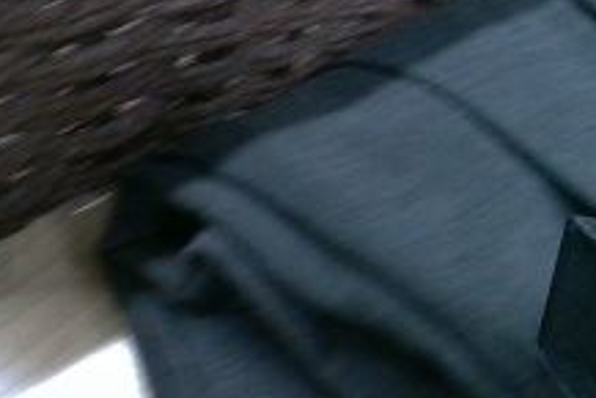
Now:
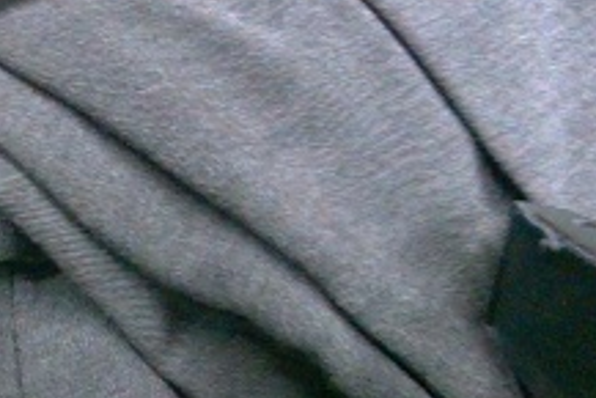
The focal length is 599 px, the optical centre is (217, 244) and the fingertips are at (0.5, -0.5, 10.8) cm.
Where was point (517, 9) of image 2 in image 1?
[584, 104]
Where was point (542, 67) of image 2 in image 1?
out of view
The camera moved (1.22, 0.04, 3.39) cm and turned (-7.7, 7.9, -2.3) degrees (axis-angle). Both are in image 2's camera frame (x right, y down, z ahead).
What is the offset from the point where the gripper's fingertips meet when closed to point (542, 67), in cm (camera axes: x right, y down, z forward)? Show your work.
Match in image 1: out of view, so can't triangulate
Depth by eye ≈ 11.6 cm
Right of the camera = (x - centre x) × depth / focal length = (542 - 217) × 11.6 / 599 = 6.3 cm
Down from the camera = (y - centre y) × depth / focal length = (67 - 244) × 11.6 / 599 = -3.4 cm
From the fingertips = (right, down, depth) - fingertips = (6.3, -3.4, 11.6) - (0.5, -0.5, 10.8) = (5.8, -2.9, 0.8) cm
Between the fingers? no
